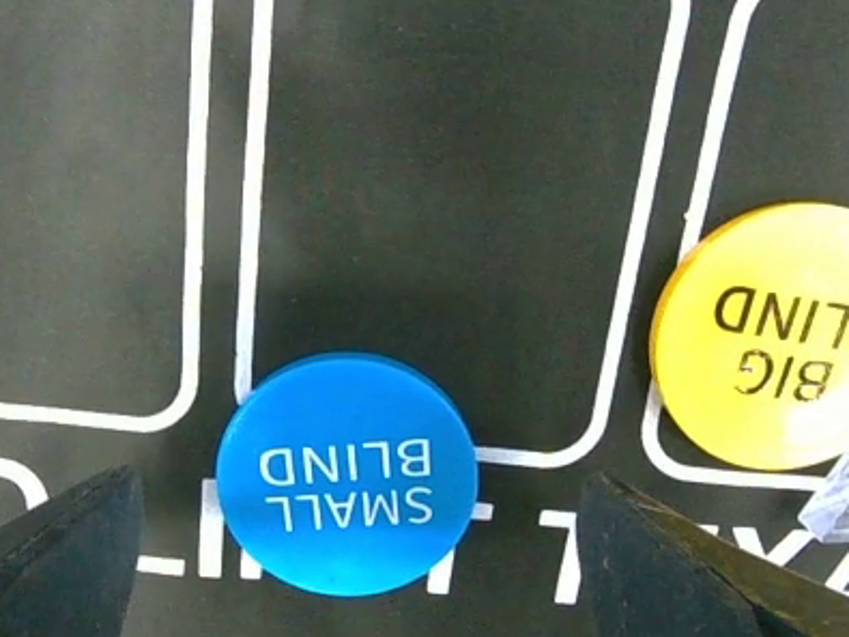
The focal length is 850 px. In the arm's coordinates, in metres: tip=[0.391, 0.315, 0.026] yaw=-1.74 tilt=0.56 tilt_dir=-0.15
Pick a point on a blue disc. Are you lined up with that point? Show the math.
Blue disc: at (344, 457)
Spot straight below the gripper: (360, 475)
Gap right in the image ~ -0.003 m
Gap up in the image ~ 0.004 m
Image right, in the arm's axes = (cos(yaw), sin(yaw)) = (cos(-1.74), sin(-1.74)) = (-0.168, -0.986)
Image up, in the arm's axes = (-sin(yaw), cos(yaw)) = (0.986, -0.168)
Move = gap right * image right + gap up * image up = -0.003 * (-0.168, -0.986) + 0.004 * (0.986, -0.168) = (0.004, 0.002) m
New position = tip + move = (0.391, 0.315) + (0.004, 0.002) = (0.395, 0.317) m
Length of the move = sqrt(0.004**2 + 0.002**2) = 0.004 m
Lined up (within 0.02 m)? 0.004 < 0.02, so yes
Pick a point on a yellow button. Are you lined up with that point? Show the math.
Yellow button: at (794, 323)
Spot straight below the gripper: (360, 475)
Gap right in the image ~ 0.077 m
Gap up in the image ~ 0.028 m
Image right, in the arm's axes = (cos(yaw), sin(yaw)) = (cos(-1.74), sin(-1.74)) = (-0.168, -0.986)
Image up, in the arm's axes = (-sin(yaw), cos(yaw)) = (0.986, -0.168)
Move = gap right * image right + gap up * image up = 0.077 * (-0.168, -0.986) + 0.028 * (0.986, -0.168) = (0.015, -0.081) m
New position = tip + move = (0.391, 0.315) + (0.015, -0.081) = (0.406, 0.234) m
Length of the move = sqrt(0.015**2 + (-0.081)**2) = 0.082 m
Lined up (within 0.02 m)? 0.082 >= 0.02, so no
